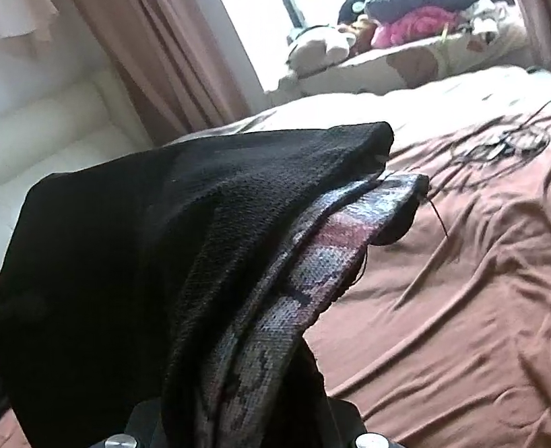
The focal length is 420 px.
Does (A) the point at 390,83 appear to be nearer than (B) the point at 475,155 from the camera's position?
No

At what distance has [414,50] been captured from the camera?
1575 mm

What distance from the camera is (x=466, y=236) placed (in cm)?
52.9

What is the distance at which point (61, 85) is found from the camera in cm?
177.7

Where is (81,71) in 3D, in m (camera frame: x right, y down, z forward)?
(-0.953, -0.789, 1.914)

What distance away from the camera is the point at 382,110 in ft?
4.191

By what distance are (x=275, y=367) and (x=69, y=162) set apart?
1872 mm

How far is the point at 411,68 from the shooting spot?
160.5cm

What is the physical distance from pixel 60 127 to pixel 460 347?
72.11 inches

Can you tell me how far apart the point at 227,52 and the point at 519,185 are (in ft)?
5.188

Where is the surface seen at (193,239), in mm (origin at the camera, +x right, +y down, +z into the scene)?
(-21, 4, 112)

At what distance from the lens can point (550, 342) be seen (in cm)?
31.9

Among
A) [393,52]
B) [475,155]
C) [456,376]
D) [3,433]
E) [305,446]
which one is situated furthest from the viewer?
[393,52]

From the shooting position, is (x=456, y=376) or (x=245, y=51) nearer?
(x=456, y=376)

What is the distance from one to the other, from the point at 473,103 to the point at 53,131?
63.27 inches

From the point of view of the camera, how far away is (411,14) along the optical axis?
5.491 feet

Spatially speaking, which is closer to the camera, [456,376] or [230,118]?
[456,376]

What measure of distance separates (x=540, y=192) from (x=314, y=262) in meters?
0.561

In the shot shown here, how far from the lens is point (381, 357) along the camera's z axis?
397mm

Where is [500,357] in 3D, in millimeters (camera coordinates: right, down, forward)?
(204, 113, 335)

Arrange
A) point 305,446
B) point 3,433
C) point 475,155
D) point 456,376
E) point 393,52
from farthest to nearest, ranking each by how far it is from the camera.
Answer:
point 393,52 > point 475,155 > point 3,433 > point 456,376 > point 305,446

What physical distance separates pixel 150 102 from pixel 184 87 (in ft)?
0.645

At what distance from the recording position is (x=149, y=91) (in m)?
1.898
